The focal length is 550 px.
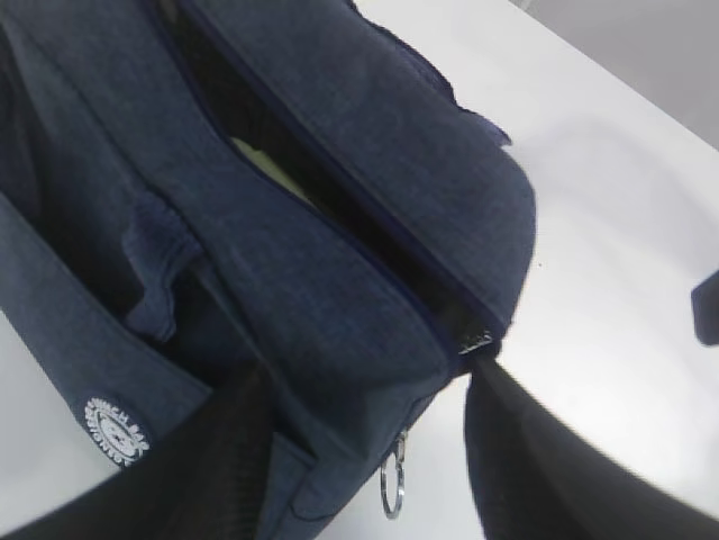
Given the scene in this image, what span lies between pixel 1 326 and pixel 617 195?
1.578ft

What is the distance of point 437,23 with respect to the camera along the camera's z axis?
58.8cm

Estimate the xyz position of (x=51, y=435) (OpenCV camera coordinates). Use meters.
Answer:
(-0.140, 0.084, 0.253)

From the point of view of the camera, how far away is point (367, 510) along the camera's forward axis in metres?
0.284

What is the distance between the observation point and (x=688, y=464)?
360mm

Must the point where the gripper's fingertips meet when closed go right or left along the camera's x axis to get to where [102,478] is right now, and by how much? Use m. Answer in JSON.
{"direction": "left", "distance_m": 0.117}

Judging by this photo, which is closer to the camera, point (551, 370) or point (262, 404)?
point (262, 404)

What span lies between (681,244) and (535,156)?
0.149m

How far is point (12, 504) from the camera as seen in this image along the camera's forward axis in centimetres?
23.5

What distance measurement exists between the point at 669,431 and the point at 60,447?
14.24 inches

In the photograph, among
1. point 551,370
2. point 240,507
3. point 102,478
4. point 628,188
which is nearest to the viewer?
point 240,507

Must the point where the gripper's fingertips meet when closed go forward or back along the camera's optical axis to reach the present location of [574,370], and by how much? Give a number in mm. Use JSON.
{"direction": "forward", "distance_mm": 254}

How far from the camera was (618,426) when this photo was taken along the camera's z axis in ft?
1.179

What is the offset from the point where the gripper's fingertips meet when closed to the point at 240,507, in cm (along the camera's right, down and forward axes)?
(-2.2, 1.1, -2.7)

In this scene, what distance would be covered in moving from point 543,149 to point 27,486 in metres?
0.460

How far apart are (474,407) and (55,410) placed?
0.228m

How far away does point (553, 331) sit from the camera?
389 mm

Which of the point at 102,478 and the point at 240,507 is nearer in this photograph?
the point at 240,507

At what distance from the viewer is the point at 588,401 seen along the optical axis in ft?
1.193

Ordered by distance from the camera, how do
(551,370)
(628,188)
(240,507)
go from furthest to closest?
1. (628,188)
2. (551,370)
3. (240,507)

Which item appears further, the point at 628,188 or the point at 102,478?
the point at 628,188

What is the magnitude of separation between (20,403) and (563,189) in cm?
42.6

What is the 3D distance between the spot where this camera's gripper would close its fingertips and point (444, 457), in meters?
0.215

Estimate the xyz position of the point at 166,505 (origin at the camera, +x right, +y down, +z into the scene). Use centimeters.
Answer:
(-2.3, 3.1, 6.8)

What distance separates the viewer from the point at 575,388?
1.201 feet

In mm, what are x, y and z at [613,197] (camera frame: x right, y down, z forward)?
(230, -49, 504)

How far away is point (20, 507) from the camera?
0.771 feet
